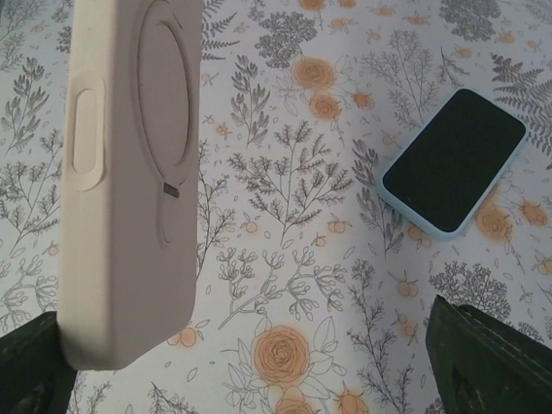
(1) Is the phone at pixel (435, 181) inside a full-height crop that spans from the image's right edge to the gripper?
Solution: yes
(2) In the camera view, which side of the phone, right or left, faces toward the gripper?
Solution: left
